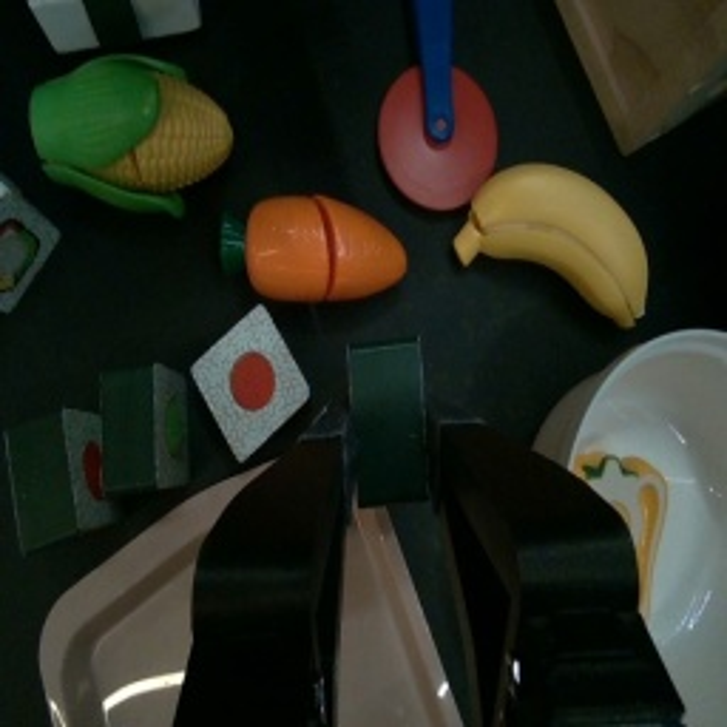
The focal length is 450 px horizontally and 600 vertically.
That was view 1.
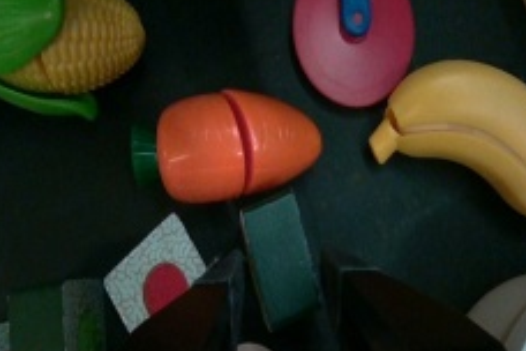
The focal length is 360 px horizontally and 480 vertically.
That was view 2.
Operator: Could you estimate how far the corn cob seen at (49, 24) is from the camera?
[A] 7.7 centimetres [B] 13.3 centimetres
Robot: B
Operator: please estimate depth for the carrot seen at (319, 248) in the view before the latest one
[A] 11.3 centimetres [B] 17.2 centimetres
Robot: B
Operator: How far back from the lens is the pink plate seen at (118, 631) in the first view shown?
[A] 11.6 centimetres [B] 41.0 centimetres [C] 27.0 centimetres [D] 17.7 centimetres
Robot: D
